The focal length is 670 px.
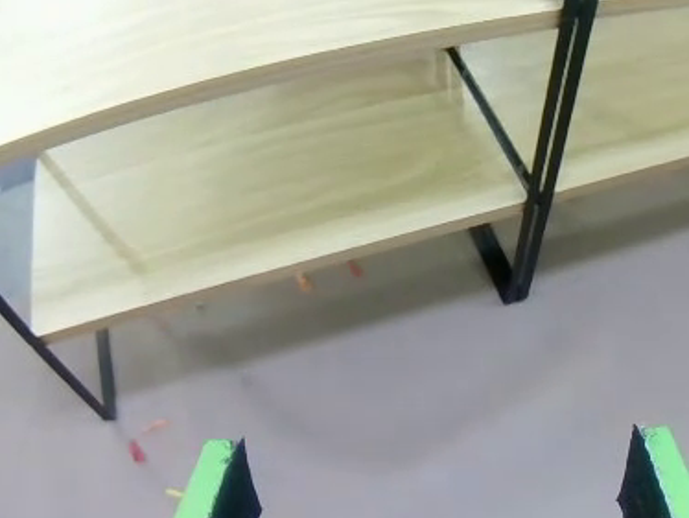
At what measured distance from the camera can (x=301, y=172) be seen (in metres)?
0.541

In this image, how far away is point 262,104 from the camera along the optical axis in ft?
1.930

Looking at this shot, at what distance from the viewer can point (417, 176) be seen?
0.528 metres

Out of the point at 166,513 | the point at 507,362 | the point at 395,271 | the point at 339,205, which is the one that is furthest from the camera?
the point at 395,271

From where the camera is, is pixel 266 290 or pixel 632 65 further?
pixel 266 290

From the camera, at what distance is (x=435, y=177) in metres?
0.527

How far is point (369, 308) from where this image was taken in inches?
25.42

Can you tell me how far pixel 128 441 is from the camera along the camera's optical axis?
1.949 ft

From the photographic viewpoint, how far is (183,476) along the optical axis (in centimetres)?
57.2

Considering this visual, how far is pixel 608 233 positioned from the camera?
666 mm

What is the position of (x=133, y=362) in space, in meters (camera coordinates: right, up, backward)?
(-0.211, -0.101, -0.638)

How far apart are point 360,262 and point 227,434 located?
216 millimetres

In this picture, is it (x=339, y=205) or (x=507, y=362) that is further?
(x=507, y=362)

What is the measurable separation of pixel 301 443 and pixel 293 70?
0.349 metres

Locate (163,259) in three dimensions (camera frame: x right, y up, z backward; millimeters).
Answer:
(-141, 0, -507)

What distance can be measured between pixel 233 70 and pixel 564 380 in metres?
0.414

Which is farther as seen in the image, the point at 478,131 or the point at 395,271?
the point at 395,271

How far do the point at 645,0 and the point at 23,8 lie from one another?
415 mm

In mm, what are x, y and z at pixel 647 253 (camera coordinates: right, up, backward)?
(315, 7, -649)

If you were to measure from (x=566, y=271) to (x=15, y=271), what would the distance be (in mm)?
1349

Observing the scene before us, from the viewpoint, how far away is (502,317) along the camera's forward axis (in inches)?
24.67

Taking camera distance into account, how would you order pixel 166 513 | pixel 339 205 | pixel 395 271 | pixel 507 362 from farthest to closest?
pixel 395 271
pixel 507 362
pixel 166 513
pixel 339 205

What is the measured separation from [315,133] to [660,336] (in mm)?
380
